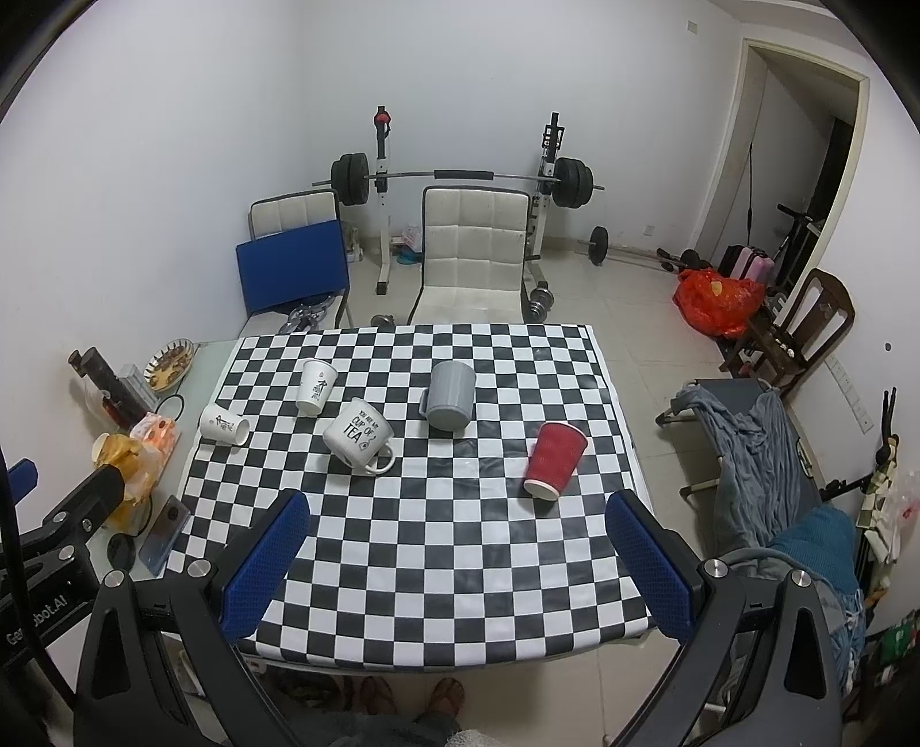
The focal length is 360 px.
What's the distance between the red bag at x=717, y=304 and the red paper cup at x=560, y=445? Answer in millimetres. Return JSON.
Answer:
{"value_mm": 2065}
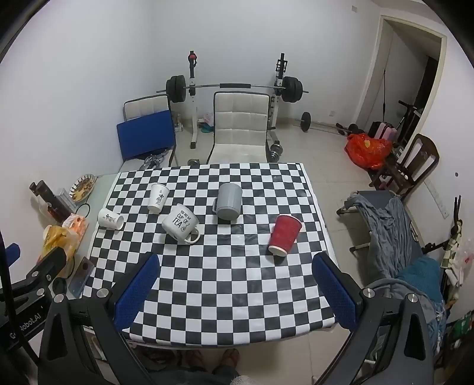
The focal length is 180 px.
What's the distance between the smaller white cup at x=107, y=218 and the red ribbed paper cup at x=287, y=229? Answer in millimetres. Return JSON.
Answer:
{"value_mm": 622}
